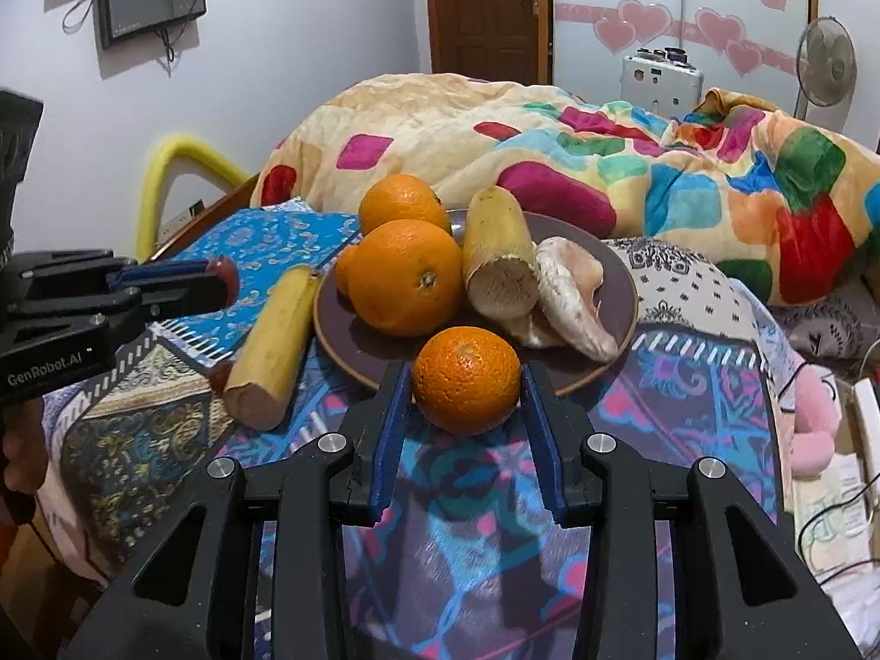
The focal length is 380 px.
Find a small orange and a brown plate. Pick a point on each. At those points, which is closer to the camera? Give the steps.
Small orange: pixel (466, 379), depth ≈ 11.1 cm
Brown plate: pixel (619, 297), depth ≈ 20.7 cm
Compare the depths: 11.1 < 20.7
Answer: small orange
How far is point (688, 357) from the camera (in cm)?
18.5
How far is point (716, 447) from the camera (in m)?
0.139
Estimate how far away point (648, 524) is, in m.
0.049
